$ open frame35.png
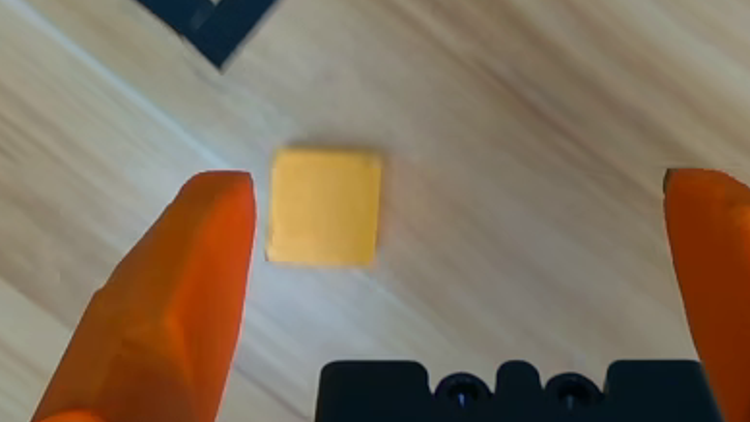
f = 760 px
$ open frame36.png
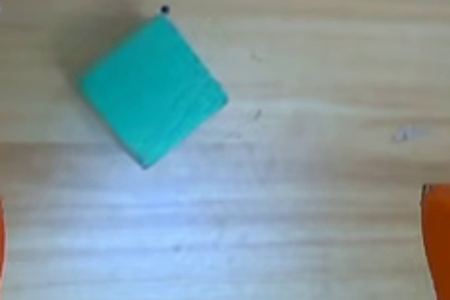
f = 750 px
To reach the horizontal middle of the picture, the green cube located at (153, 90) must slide right.
